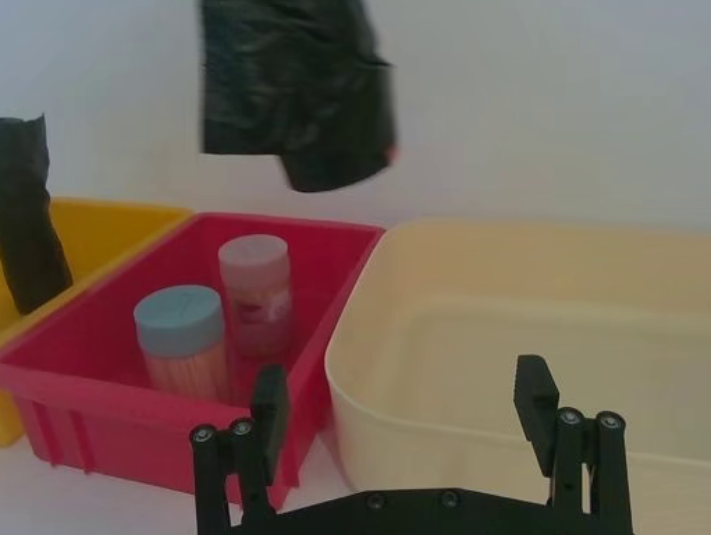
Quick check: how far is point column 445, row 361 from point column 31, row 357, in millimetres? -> Roughly 272 millimetres.
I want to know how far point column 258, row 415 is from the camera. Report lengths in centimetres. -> The camera is 15.5 centimetres from point column 258, row 415.
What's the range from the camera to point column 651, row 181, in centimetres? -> I'd estimate 47.0 centimetres.
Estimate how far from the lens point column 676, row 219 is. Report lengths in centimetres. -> Point column 676, row 219 sits about 47.9 centimetres away.
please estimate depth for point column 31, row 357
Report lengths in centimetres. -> Maybe 33.1 centimetres.
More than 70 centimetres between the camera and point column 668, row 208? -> No.
